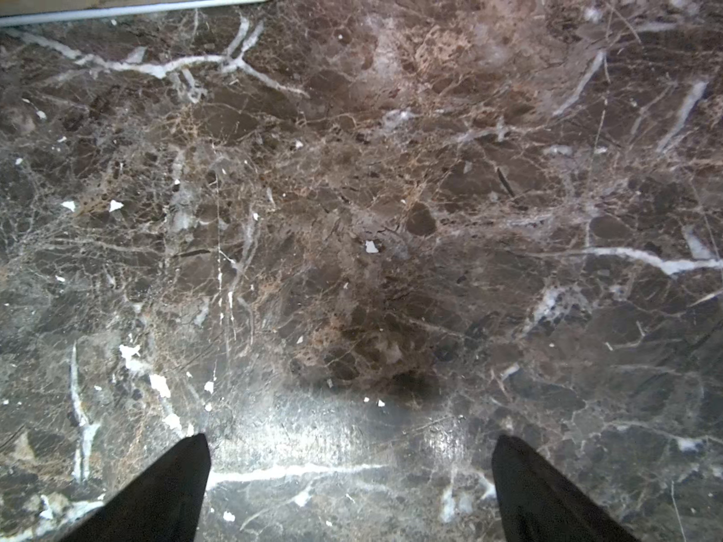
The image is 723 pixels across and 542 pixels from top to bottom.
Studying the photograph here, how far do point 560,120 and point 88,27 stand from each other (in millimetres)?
279

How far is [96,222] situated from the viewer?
0.171 meters

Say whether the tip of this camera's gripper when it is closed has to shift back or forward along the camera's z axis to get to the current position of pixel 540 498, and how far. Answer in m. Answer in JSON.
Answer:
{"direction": "back", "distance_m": 0.020}

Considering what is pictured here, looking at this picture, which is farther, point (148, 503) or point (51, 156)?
point (51, 156)

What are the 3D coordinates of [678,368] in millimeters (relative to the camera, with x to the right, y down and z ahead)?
(165, 48, 166)

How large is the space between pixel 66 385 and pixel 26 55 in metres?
0.186

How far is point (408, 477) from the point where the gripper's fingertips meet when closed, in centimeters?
9.0

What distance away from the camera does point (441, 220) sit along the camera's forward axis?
17.1cm

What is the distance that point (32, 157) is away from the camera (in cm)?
17.3

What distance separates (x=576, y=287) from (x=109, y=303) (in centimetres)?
26.0

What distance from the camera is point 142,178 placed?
0.172 metres

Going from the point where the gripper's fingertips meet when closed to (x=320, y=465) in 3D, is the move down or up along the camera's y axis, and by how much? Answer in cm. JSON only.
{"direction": "down", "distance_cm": 4.6}

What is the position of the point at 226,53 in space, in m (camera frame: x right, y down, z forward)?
(-0.079, -0.118, 0.177)

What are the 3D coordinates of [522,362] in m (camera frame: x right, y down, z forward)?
(0.086, 0.046, 0.166)

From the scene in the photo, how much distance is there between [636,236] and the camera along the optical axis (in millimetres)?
170

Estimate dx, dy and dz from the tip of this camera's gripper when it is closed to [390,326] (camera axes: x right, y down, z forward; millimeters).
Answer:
(19, -24, 73)

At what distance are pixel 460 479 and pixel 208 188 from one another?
0.205 metres

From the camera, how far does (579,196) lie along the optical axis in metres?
0.171

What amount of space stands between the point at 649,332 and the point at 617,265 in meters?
0.036

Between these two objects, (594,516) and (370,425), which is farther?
(370,425)

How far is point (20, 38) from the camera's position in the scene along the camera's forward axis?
0.177 m

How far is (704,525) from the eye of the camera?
16.1cm

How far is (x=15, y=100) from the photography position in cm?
17.5

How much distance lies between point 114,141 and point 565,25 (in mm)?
264

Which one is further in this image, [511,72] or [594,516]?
[511,72]
